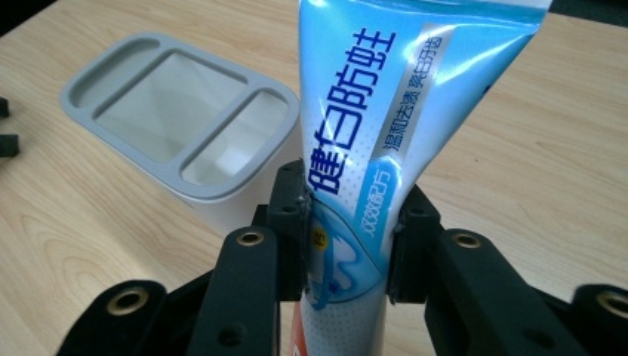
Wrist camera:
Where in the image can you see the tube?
(362, 141)
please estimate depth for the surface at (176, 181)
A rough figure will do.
15 cm
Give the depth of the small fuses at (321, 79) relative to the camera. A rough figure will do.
I don't see the small fuses anywhere in the frame.
